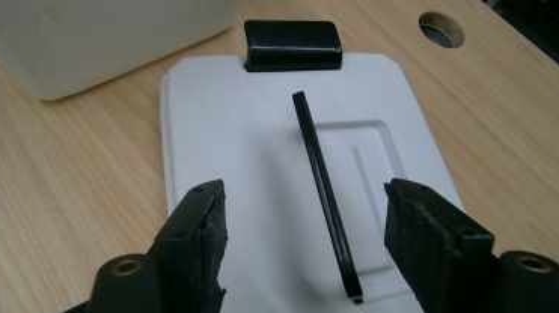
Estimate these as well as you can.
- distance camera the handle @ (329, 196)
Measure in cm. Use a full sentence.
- Along the camera's viewing axis, the handle @ (329, 196) is 18.1 cm out.
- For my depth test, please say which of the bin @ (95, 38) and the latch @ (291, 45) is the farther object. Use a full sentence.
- As for the bin @ (95, 38) and the latch @ (291, 45), the farther away is the latch.
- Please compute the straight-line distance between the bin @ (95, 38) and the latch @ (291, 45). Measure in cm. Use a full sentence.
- The real-world distance between the bin @ (95, 38) and the latch @ (291, 45) is approximately 12.0 cm.
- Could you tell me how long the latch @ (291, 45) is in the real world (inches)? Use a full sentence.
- The span of the latch @ (291, 45) along its longest direction is 2.6 in.
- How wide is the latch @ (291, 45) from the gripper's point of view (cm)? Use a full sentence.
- The true width of the latch @ (291, 45) is 3.4 cm.
